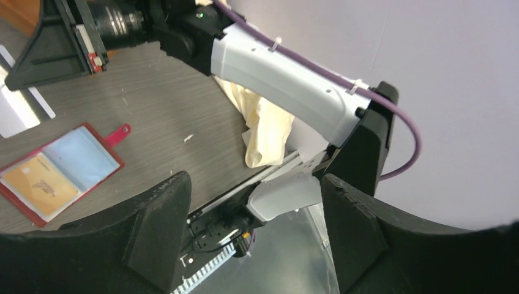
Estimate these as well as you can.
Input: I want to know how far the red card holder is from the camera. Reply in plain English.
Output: The red card holder sits 19.4 inches from the camera.
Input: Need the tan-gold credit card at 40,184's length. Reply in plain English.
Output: At its longest, the tan-gold credit card at 40,184 measures roughly 3.5 inches.
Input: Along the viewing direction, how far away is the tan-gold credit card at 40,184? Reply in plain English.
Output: Along the camera's viewing axis, the tan-gold credit card at 40,184 is 16.2 inches out.
